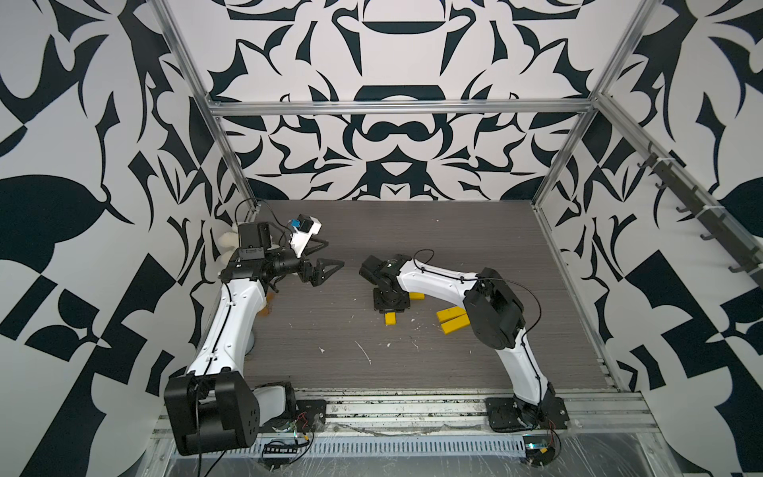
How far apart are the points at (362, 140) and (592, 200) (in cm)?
78.5
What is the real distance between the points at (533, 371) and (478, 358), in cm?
25.0
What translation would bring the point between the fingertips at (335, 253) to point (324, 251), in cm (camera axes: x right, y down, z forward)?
-3.2, -0.3, 1.6
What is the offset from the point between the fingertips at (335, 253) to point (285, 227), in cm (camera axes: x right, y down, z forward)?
-8.8, -6.2, -11.5
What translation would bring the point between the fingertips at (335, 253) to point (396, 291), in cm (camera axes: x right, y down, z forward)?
15.1, 8.6, -5.3
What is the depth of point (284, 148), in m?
1.078
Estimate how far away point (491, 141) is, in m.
1.062
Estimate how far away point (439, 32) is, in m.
0.797
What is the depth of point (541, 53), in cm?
84.3
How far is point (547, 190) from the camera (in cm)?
119.5
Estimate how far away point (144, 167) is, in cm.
72.8
